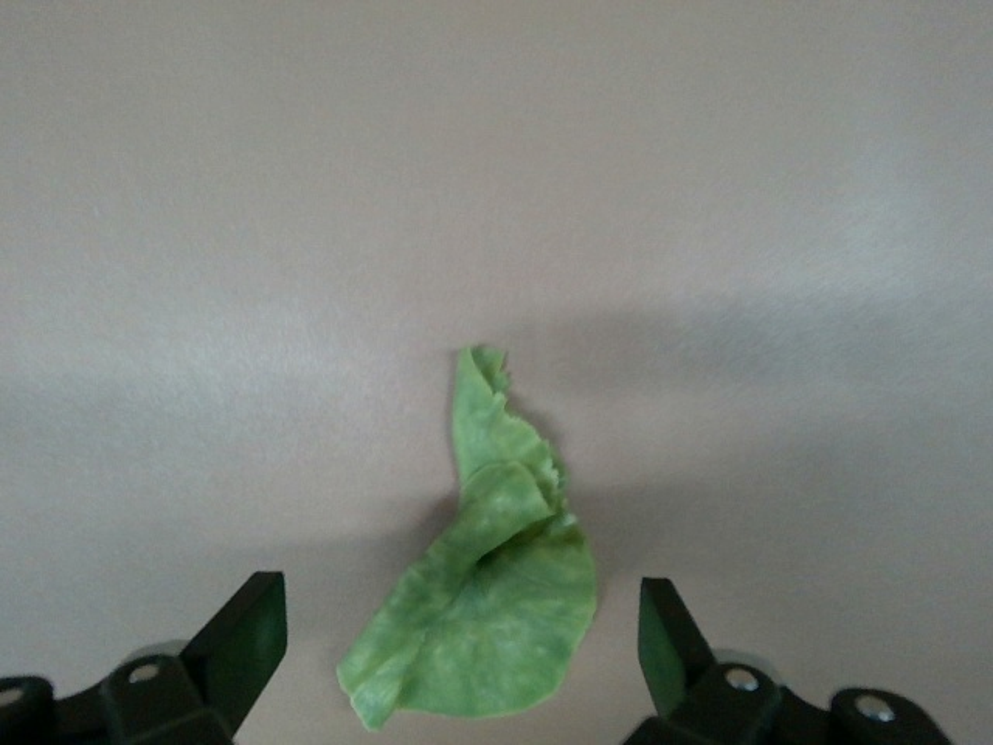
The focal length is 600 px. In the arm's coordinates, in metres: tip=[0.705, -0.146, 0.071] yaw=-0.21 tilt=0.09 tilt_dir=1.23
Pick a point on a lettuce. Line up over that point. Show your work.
Lettuce: pixel (477, 632)
Spot straight below the gripper: (471, 551)
Gap right in the picture ≈ 0.000 m
Gap up in the picture ≈ -0.036 m
Picture right, in the arm's axes = (cos(yaw), sin(yaw)) = (cos(-0.21), sin(-0.21)) = (0.978, -0.208)
Picture up, in the arm's axes = (-sin(yaw), cos(yaw)) = (0.208, 0.978)
Move = gap right × picture right + gap up × picture up = 0.000 × (0.978, -0.208) + (-0.036) × (0.208, 0.978) = (-0.007, -0.035) m
Goal = tip + move = (0.705, -0.146) + (-0.007, -0.035) = (0.698, -0.181) m
Distance to move = √((-0.007)² + (-0.035)²) = 0.036 m
Already lined up (within 0.02 m)? 0.036 ≥ 0.02, so no
